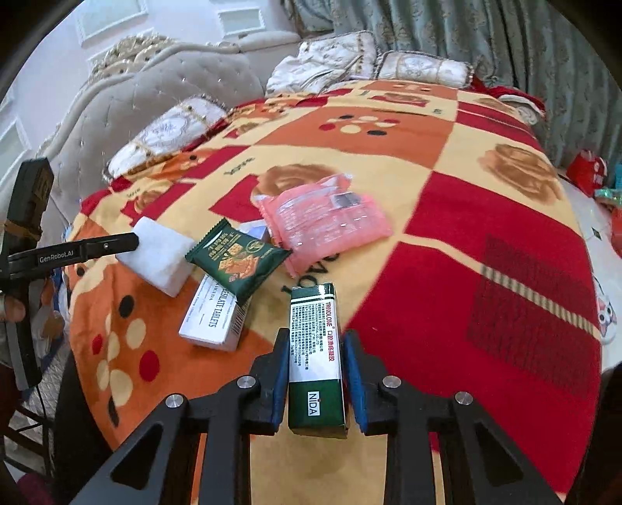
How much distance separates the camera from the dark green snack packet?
16.7 centimetres.
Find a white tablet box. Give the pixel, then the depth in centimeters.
<214, 315>, 16.1 centimetres
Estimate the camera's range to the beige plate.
No beige plate in this image.
